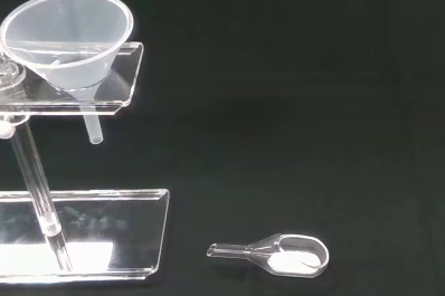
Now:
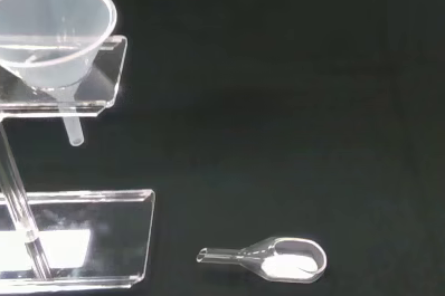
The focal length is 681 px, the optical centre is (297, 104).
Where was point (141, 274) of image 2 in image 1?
[155, 266]
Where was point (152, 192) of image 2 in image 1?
[167, 191]
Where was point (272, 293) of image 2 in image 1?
[277, 286]
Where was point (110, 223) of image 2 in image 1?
[127, 220]
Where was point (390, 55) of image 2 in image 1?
[398, 65]
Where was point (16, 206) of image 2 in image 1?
[40, 201]
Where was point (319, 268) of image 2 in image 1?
[321, 264]
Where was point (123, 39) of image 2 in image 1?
[140, 45]
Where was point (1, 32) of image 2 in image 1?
[29, 38]
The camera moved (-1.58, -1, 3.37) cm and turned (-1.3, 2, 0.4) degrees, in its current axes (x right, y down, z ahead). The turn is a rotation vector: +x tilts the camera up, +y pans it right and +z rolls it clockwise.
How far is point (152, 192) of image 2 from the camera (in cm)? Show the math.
Same point in image 1: (167, 191)
Lens distortion: small
With the camera's turn undone = (167, 191) rotated by (1.3, -2, -0.4) degrees = (143, 177)
Parallax in y = 177 − 192 = -15 px
Pixels from centre = 177 − 104 = 73 px
Depth = (focal length × move down − pixels from centre × move ahead) ÷ parallax = (681 × (-1) − 73 × 3.37) ÷ (-15) = (-681 − 246.01) ÷ (-15) = -927.01 ÷ (-15) = 61.8 cm
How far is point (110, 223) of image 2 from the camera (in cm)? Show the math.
Same point in image 1: (127, 220)
Lens distortion: small
With the camera's turn undone = (127, 220) rotated by (1.3, -2, -0.4) degrees = (103, 206)
Parallax in y = 206 − 223 = -17 px
Pixels from centre = 206 − 104 = 102 px
Depth = (focal length × move down − pixels from centre × move ahead) ÷ parallax = (681 × (-1) − 102 × 3.37) ÷ (-17) = (-681 − 343.74) ÷ (-17) = -1024.74 ÷ (-17) = 60.3 cm
